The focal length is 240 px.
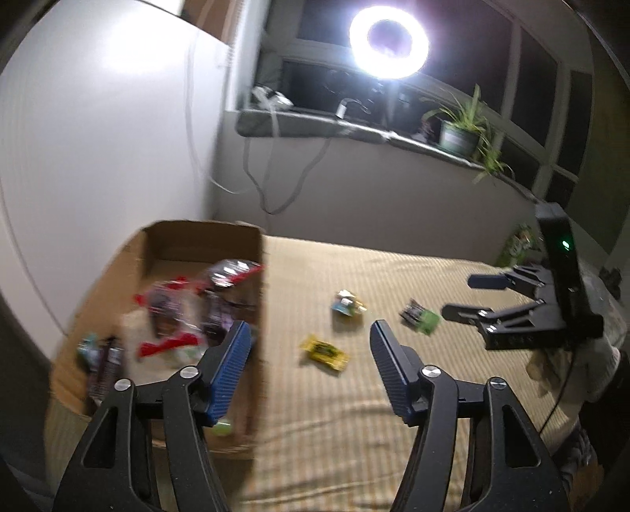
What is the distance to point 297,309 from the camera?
0.940 feet

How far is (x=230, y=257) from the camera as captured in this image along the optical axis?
0.321m

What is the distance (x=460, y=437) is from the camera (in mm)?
161

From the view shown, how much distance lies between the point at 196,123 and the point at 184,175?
12.4 centimetres

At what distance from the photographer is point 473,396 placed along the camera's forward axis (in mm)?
61

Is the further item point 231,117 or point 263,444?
point 231,117

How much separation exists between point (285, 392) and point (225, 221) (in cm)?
65.6

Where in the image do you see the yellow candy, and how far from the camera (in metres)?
(323, 351), 0.234 metres

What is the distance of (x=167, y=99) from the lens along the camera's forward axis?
0.291m

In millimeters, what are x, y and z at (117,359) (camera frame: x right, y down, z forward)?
(-163, 83, 144)

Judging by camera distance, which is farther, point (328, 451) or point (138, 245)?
point (138, 245)

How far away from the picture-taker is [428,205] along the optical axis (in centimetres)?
73.0

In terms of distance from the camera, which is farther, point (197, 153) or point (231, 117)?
point (231, 117)

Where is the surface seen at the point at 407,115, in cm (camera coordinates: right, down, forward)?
(58.4, -87.2, 117.6)

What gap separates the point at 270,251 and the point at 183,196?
0.270 meters

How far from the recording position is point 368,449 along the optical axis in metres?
0.156

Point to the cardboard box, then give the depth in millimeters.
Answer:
[252, 252], 319 millimeters

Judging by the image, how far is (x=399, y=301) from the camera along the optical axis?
1.075ft

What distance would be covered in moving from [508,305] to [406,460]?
37.4 cm
